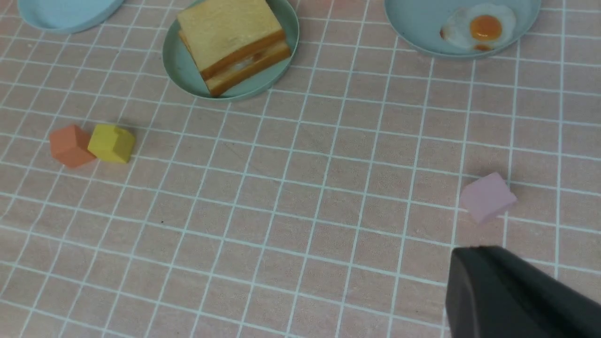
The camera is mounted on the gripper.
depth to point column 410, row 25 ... 545 mm
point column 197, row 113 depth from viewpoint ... 548 mm
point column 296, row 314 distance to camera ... 428 mm
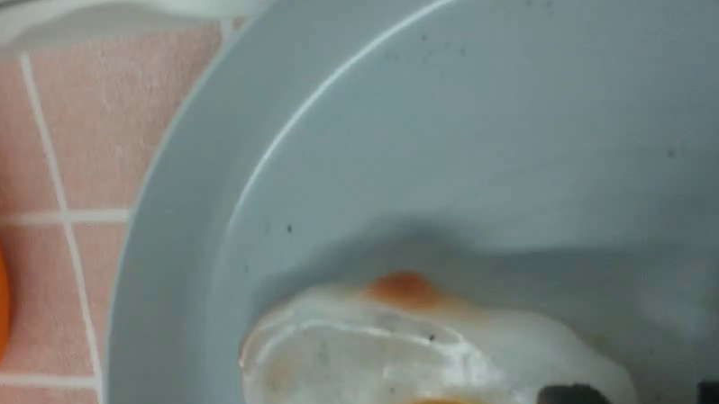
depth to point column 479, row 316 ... 134 mm
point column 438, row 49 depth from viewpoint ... 141 mm
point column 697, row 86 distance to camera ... 127 mm
